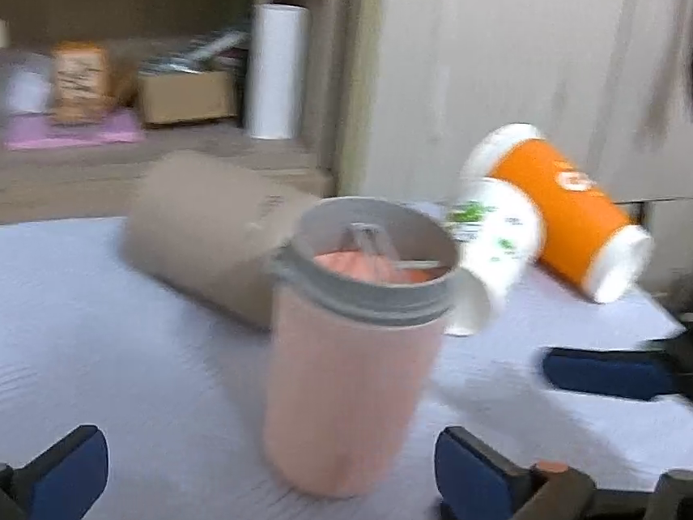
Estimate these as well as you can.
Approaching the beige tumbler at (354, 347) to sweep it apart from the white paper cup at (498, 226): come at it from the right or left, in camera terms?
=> right
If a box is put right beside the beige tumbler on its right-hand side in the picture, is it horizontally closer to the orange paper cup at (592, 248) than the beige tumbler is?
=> yes
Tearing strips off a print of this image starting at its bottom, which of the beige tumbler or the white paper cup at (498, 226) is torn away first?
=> the beige tumbler
